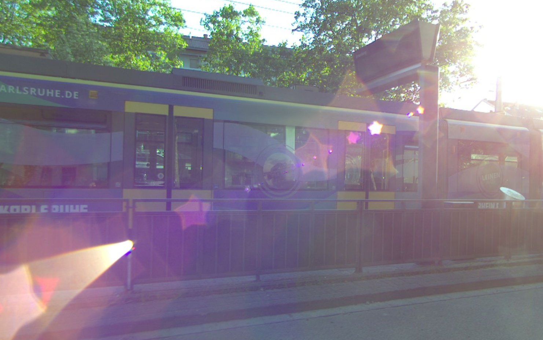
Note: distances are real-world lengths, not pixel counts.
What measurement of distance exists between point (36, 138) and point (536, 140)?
1197cm

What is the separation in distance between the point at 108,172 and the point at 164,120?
2.78 meters

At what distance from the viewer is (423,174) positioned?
5356 millimetres

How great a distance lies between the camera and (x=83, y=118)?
5969 millimetres

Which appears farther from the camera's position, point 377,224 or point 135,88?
point 135,88

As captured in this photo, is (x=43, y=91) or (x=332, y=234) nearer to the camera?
(x=332, y=234)

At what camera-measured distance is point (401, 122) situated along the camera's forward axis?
8361 millimetres

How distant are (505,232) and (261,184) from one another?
423 cm

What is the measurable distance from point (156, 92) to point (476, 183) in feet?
26.3

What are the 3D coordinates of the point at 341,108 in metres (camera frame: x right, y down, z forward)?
(1.50, -1.26, 7.76)

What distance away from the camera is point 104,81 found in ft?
20.0

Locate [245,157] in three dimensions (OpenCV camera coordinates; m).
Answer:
(-0.50, -0.23, 6.97)

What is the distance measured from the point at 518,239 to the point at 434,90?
2.87 metres

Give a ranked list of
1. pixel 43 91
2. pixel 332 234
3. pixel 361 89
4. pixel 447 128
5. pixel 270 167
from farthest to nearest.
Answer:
1. pixel 447 128
2. pixel 270 167
3. pixel 361 89
4. pixel 43 91
5. pixel 332 234

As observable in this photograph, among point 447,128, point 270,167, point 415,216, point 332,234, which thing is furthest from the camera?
point 447,128

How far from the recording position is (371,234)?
486cm

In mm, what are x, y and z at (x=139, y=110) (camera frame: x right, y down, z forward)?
(-2294, -989, 6319)

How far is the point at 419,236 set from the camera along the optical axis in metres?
5.22

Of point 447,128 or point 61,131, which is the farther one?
point 447,128

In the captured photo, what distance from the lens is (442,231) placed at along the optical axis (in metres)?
5.35

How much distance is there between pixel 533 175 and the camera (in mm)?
10089

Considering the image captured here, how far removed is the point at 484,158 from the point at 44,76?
9773 millimetres

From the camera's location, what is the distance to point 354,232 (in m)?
4.78
